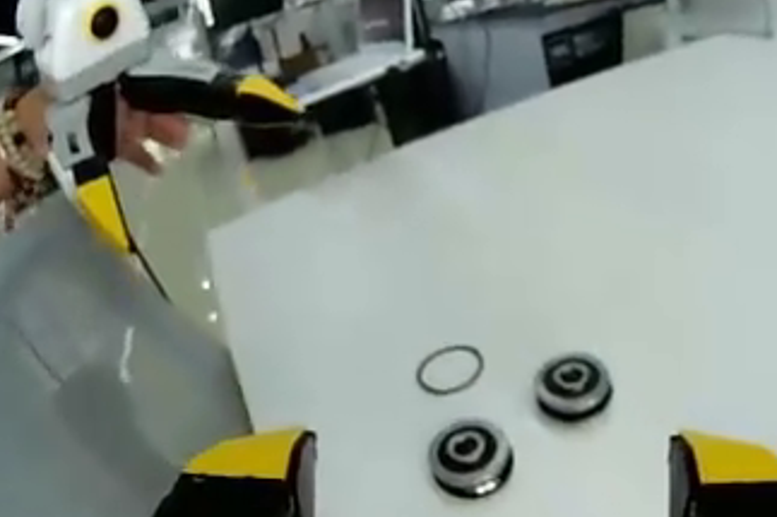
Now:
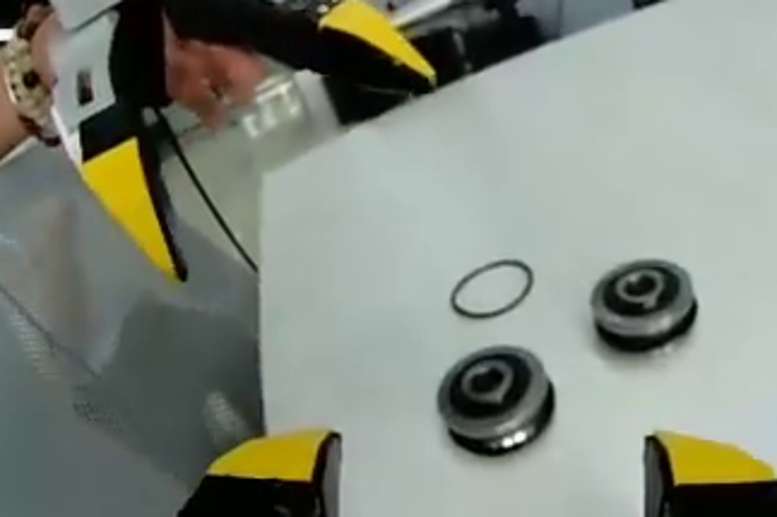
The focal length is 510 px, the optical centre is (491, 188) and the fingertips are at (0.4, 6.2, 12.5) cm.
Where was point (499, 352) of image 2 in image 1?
[470, 424]
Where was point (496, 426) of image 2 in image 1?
[474, 479]
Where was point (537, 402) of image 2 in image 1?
[502, 461]
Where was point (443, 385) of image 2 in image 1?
[431, 449]
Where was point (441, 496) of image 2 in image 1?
out of view
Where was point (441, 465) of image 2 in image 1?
[428, 504]
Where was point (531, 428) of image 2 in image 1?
[498, 479]
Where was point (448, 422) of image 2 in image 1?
[435, 473]
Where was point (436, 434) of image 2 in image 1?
[423, 480]
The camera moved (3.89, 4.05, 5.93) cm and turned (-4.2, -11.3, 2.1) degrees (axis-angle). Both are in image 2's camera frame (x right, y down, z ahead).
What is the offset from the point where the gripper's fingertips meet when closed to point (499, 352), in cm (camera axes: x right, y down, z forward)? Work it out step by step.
In image 1: (470, 424)
Lens distortion: large, but it mostly cancels out here
Without the rotation = (470, 424) rotated by (4.2, 11.3, -2.1) degrees = (578, 381)
Parallax in x = 578 − 499 = 79 px
Pixels from centre = 578 − 491 = 87 px
Depth = (focal length × move right − pixels from centre × move ahead) / parallax = (510 × 3.89 − 87 × 5.93) / 79 = (1983.9 − 515.91) / 79 = 1467.99 / 79 = 18.6 cm
Right of the camera ≈ 0.3 cm
Down from the camera ≈ 6.2 cm
From the fingertips = (right, down, depth) − fingertips = (0.3, 6.2, 18.6) − (0.4, 6.2, 12.5) = (-0.1, 0.0, 6.1) cm
Between the fingers? no
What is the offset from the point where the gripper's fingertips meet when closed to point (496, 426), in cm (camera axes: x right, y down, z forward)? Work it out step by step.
In image 1: (474, 479)
Lens distortion: large, but it mostly cancels out here
Without the rotation = (474, 479) rotated by (4.2, 11.3, -2.1) degrees = (584, 434)
Parallax in x = 584 − 496 = 88 px
Pixels from centre = 584 − 491 = 93 px
Depth = (focal length × move right − pixels from centre × move ahead) / parallax = (510 × 3.89 − 93 × 5.93) / 88 = (1983.9 − 551.49) / 88 = 1432.41 / 88 = 16.3 cm
Right of the camera ≈ 0.2 cm
Down from the camera ≈ 8.3 cm
From the fingertips = (right, down, depth) − fingertips = (0.2, 8.3, 16.3) − (0.4, 6.2, 12.5) = (-0.2, 2.1, 3.8) cm
Between the fingers? no
